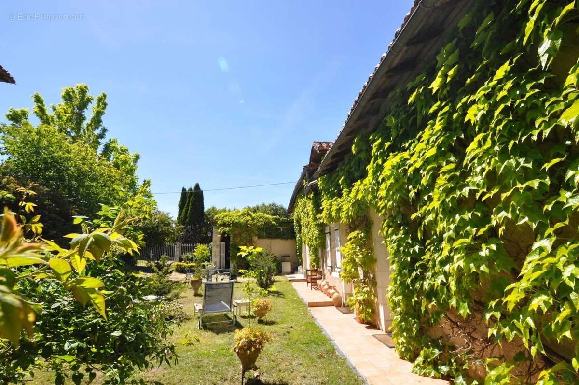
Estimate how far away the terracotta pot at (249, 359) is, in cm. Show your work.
Endpoints: (236, 352), (260, 352)
Actual span ≈ 30.6 cm
Span in the image = 260 - 236 = 24 px
Focal length ≈ 280 px
Distance = focal length * actual span / span in the image = 280 * 30.6 / 24 = 357.0 cm
